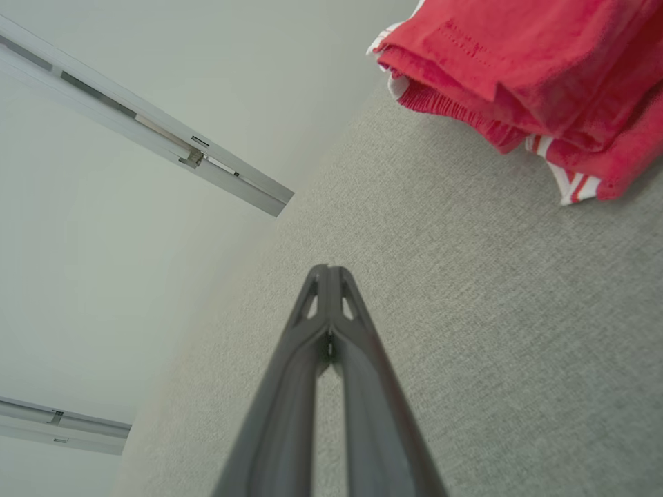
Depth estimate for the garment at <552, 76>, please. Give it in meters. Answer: 0.106
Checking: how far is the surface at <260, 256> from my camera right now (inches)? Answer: 16.5
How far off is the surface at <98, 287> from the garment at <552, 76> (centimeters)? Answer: 69.9
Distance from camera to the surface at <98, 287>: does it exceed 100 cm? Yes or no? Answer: No.
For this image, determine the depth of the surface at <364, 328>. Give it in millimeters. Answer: 80
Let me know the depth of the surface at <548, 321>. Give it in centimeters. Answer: 13.7
